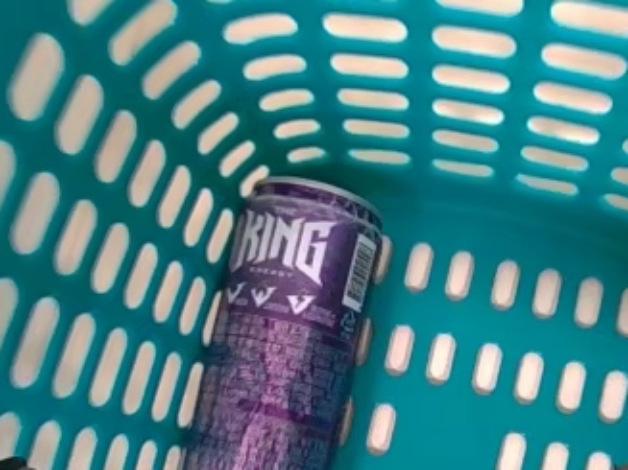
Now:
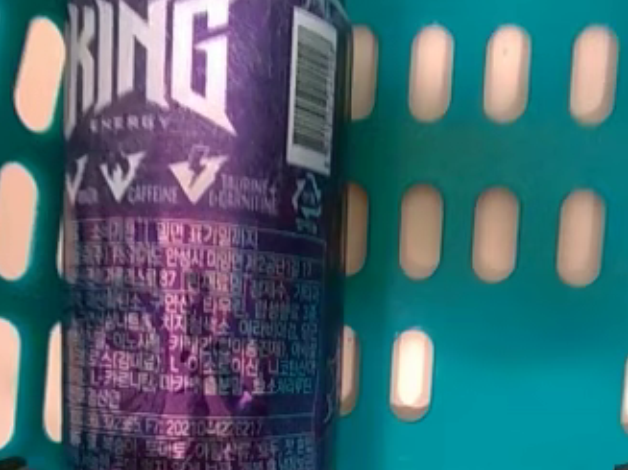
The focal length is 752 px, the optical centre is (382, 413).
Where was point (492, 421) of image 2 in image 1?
[423, 461]
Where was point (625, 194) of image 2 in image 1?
[513, 349]
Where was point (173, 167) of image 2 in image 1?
[289, 297]
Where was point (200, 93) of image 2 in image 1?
[309, 265]
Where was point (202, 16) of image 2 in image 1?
[317, 231]
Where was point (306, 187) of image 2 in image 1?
[348, 317]
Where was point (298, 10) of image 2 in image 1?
[360, 235]
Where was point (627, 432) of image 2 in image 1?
out of view
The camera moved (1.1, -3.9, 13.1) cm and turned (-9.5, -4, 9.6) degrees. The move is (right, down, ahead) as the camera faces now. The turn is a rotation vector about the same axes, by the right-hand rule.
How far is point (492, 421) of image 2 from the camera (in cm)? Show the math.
Same point in image 1: (423, 461)
Lens distortion: small
Corrected for the turn = (423, 461) rotated by (9.5, 4, -9.6) degrees = (473, 324)
Parallax in y = 324 − 421 = -97 px
Pixels from centre = 324 − 413 = -89 px
Depth = (focal length × move down − pixels from centre × move ahead) / parallax = (752 × (-3.9) − (-89) × 13.1) / (-97) = (-2932.8 − (-1165.9)) / (-97) = -1766.9 / (-97) = 18.2 cm
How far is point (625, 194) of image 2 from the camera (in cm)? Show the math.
Same point in image 1: (513, 349)
Lens distortion: small
Corrected for the turn = (513, 349) rotated by (9.5, 4, -9.6) degrees = (549, 192)
Parallax in x = 549 − 625 = -76 px
Pixels from centre = 549 − 382 = 167 px
Depth = (focal length × move right − pixels from centre × move ahead) / parallax = (752 × 1.1 − 167 × 13.1) / (-76) = (827.2 − 2187.7) / (-76) = -1360.5 / (-76) = 17.9 cm
